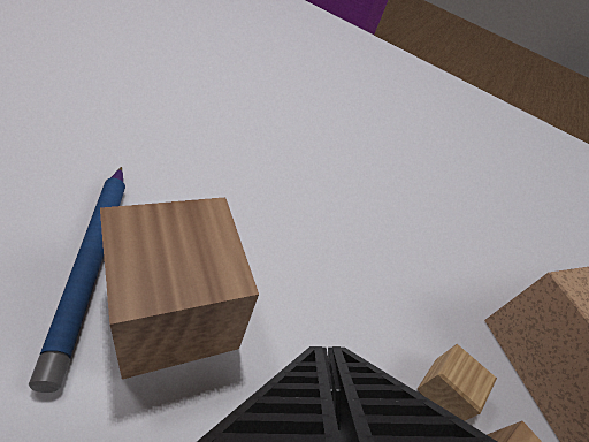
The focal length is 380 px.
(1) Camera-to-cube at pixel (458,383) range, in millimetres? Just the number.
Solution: 159
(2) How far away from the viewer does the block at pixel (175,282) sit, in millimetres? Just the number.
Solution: 127
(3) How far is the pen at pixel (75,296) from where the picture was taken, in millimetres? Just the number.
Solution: 153
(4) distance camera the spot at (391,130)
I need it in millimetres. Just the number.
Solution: 325
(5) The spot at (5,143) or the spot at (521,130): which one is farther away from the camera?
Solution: spot at (521,130)
